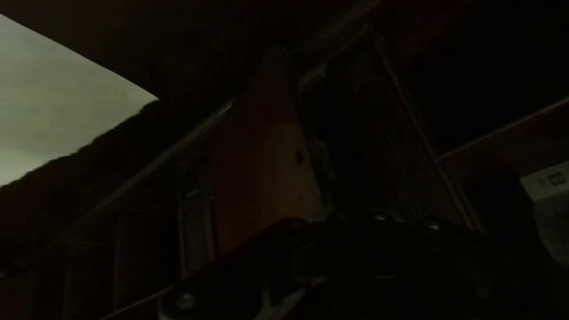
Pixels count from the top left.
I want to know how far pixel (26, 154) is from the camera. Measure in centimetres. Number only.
31.4
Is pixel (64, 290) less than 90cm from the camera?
Yes
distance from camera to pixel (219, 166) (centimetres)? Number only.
31.7
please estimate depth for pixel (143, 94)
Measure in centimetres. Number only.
28.3
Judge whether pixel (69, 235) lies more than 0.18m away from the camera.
Yes
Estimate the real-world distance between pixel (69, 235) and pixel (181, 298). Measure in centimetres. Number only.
46.3
